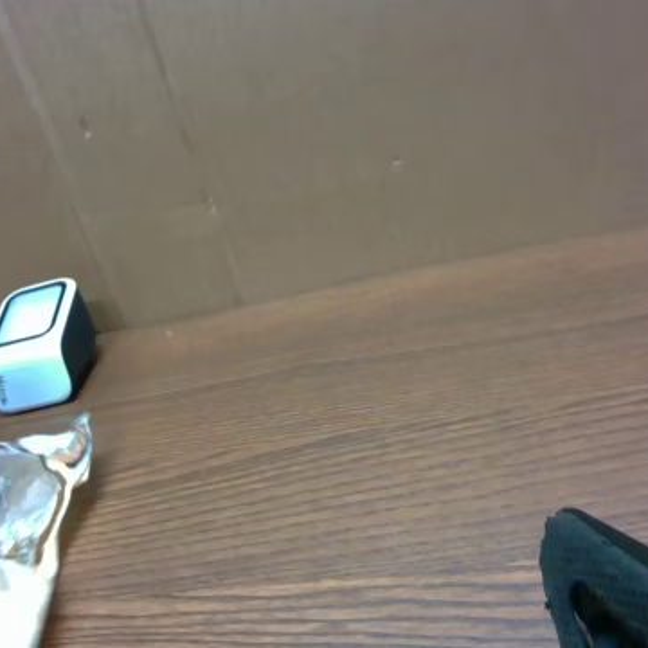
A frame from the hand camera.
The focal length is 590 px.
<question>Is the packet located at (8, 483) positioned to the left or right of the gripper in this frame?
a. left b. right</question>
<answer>a</answer>
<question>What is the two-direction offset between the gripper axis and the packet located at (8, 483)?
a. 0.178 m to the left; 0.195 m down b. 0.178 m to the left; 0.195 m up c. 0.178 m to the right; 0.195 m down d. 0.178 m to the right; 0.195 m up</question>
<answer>a</answer>
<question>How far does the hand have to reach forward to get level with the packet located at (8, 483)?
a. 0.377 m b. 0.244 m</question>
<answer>b</answer>
